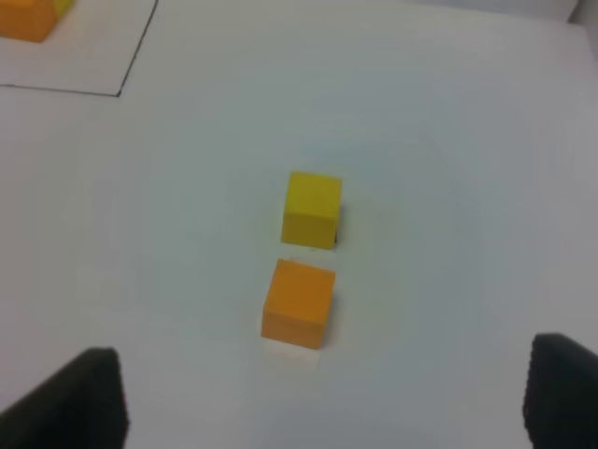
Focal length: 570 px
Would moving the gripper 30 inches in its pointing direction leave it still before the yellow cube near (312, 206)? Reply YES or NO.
NO.

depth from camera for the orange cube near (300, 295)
The depth is 14.5 inches.

